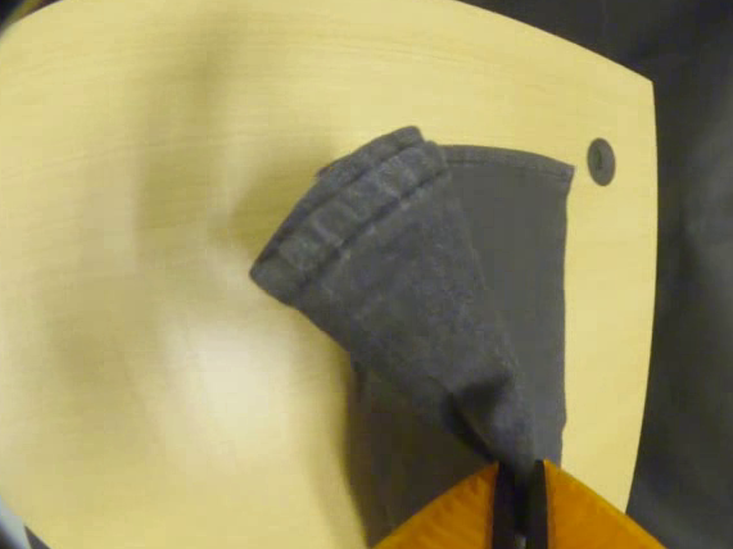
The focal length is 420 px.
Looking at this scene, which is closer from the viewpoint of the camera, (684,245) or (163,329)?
(163,329)

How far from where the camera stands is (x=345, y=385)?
0.292 meters

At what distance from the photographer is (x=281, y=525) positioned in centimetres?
27.8

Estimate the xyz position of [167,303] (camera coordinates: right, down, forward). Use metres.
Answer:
(-0.127, 0.018, 0.236)

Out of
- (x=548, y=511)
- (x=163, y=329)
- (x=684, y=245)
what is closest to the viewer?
(x=548, y=511)

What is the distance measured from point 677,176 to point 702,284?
217 millimetres

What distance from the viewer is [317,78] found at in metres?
0.250

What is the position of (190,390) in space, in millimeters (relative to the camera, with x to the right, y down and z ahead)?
(-123, 81, 247)

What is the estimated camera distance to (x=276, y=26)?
0.227m

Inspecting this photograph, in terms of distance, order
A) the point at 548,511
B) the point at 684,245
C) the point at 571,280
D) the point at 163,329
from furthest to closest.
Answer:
the point at 684,245
the point at 571,280
the point at 163,329
the point at 548,511

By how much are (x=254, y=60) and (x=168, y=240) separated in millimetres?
134

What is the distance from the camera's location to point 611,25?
55.4 cm

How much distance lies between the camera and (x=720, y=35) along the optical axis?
38.4 cm

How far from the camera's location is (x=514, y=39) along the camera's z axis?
0.305 metres

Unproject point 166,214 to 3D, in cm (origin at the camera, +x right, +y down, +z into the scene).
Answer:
(-12.6, -4.0, 22.9)

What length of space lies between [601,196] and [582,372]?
236 mm

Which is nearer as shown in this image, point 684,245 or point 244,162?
point 244,162

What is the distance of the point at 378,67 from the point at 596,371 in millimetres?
446

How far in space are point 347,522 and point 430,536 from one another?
0.911 feet

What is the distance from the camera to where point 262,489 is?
0.270 m

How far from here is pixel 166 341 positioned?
0.780 ft

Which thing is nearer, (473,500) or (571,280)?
(473,500)

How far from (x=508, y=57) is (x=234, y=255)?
292 mm
